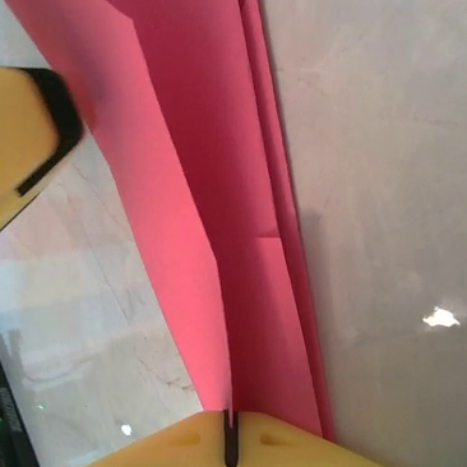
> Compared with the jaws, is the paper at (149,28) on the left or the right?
Left
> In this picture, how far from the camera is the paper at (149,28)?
Around 7.8 centimetres
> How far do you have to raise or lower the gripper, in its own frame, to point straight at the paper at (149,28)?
Up: 6.9 centimetres
